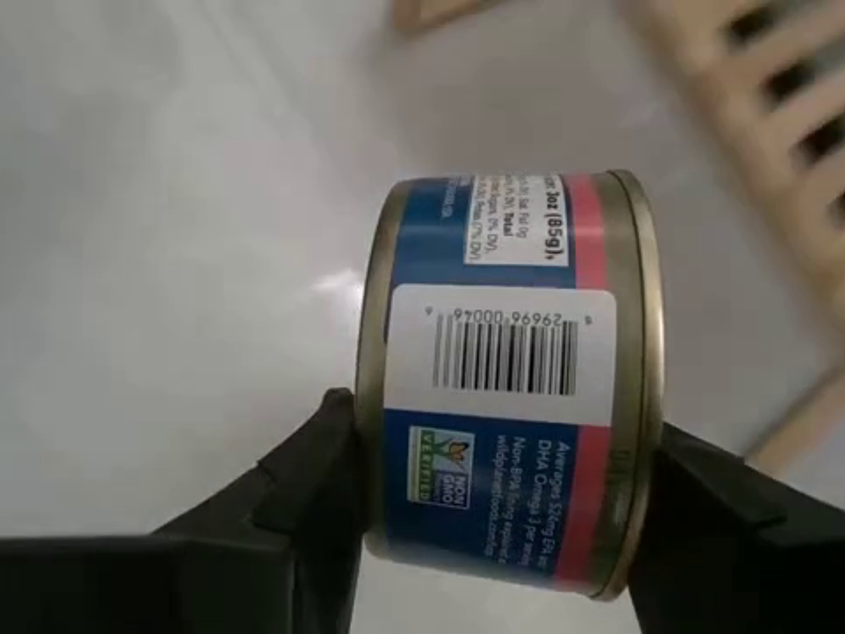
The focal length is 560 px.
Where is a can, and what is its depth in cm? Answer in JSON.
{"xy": [509, 388], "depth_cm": 7.9}
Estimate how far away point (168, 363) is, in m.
0.305
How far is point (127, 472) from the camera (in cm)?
28.9
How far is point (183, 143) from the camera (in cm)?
33.1
